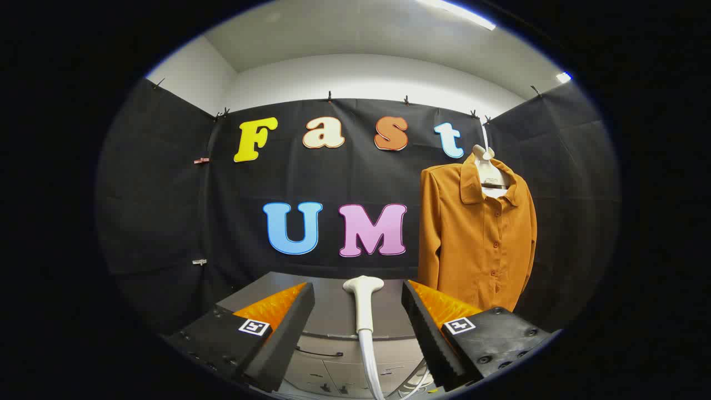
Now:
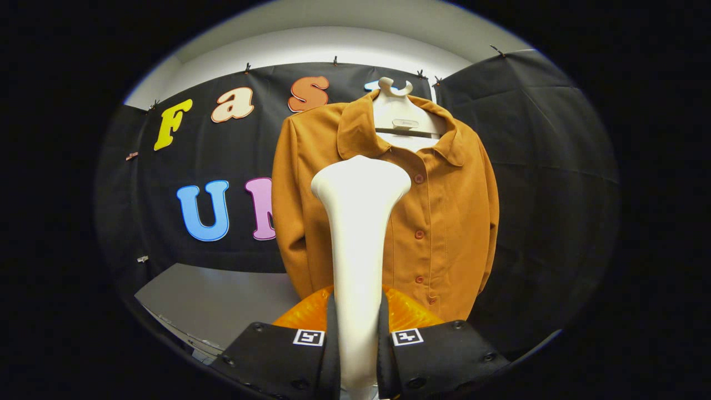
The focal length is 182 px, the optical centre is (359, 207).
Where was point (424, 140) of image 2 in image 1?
[499, 190]
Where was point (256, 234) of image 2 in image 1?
[343, 252]
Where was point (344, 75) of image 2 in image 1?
[417, 117]
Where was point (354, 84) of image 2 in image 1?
[426, 126]
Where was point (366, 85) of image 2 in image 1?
[436, 128]
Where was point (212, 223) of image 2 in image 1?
[300, 239]
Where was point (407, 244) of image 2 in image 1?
[489, 251]
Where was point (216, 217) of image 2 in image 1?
[306, 234]
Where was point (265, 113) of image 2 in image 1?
[355, 147]
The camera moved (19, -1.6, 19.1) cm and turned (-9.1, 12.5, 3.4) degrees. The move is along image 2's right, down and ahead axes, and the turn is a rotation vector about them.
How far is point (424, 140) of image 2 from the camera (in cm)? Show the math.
In image 1: (499, 190)
Lens distortion: too large to triangulate
Depth by eye ≈ 27.7 cm
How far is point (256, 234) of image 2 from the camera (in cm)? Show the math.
In image 1: (343, 252)
Lens distortion: too large to triangulate
Depth by eye ≈ 71.5 cm
